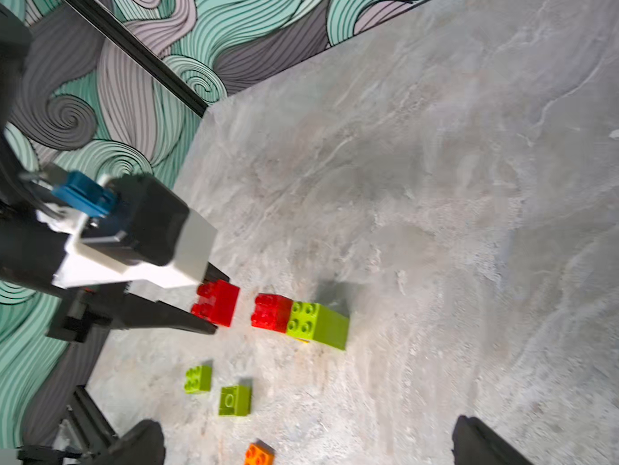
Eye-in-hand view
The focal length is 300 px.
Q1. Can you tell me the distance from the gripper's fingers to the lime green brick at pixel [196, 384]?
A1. about 35.0 cm

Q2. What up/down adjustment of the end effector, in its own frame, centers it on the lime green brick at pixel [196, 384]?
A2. down by 22.5 cm

